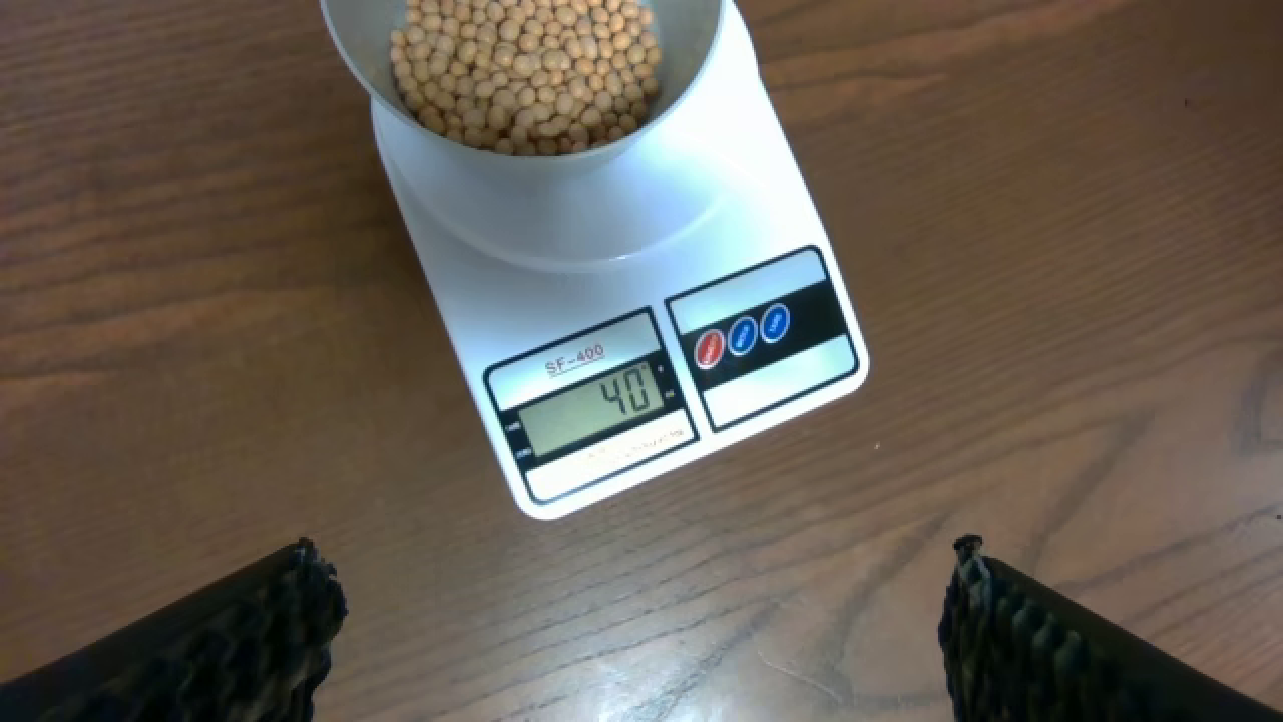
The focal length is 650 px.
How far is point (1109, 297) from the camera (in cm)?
30.4
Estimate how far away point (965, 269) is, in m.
0.295
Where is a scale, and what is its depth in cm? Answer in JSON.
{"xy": [634, 277], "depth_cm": 24.8}
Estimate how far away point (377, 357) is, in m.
0.254
